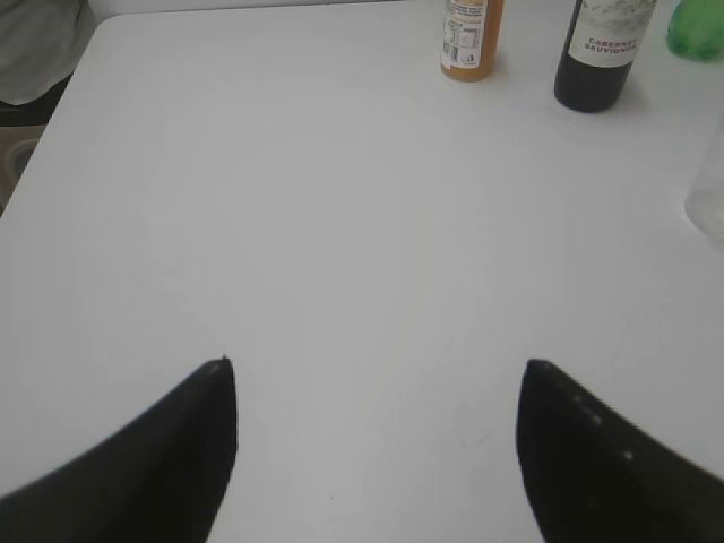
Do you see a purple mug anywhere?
no
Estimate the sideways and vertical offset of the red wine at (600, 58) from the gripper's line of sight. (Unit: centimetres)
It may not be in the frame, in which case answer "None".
17.7 centimeters right, 6.1 centimeters up
